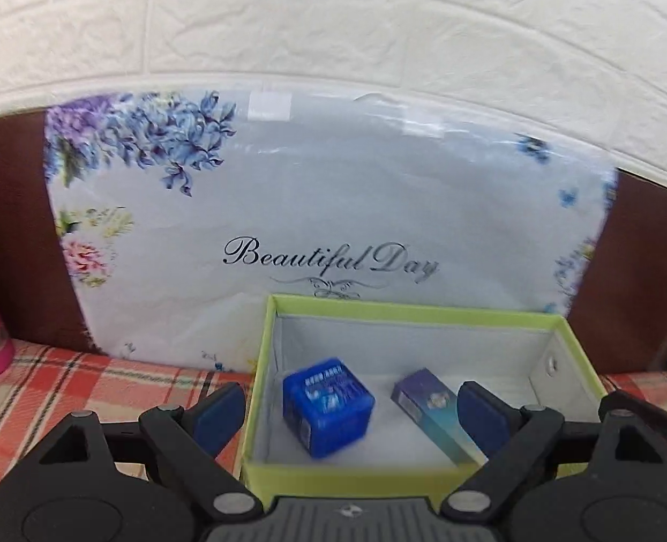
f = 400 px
the plastic cover at [335, 185] observed depth ... 11 in
distance the plastic cover at [335, 185] to the spot at [278, 72] ... 4 in
the spot at [278, 72] depth estimate ... 10 in
